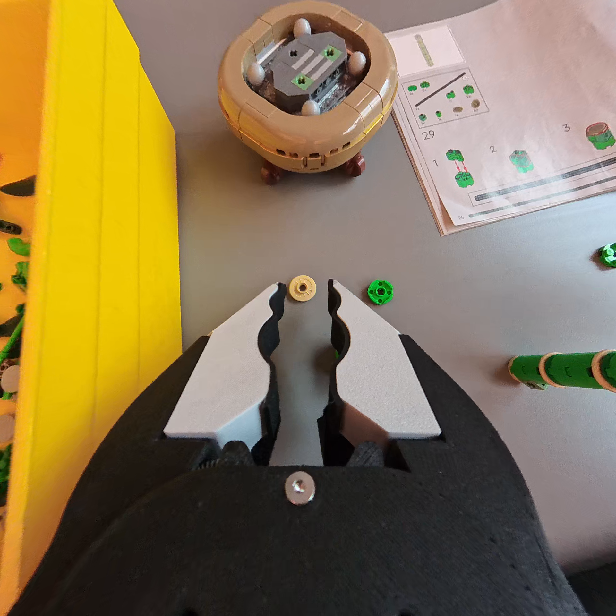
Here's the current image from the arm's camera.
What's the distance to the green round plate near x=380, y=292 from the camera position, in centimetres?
I'd say 17 cm.
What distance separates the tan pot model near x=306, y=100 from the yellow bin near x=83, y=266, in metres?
roughly 0.13 m
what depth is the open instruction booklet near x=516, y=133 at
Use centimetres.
Its depth is about 19 cm.
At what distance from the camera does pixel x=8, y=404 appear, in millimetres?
The depth is 161 mm.
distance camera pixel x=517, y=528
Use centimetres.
Roughly 5 cm.
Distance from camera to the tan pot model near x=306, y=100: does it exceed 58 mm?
yes
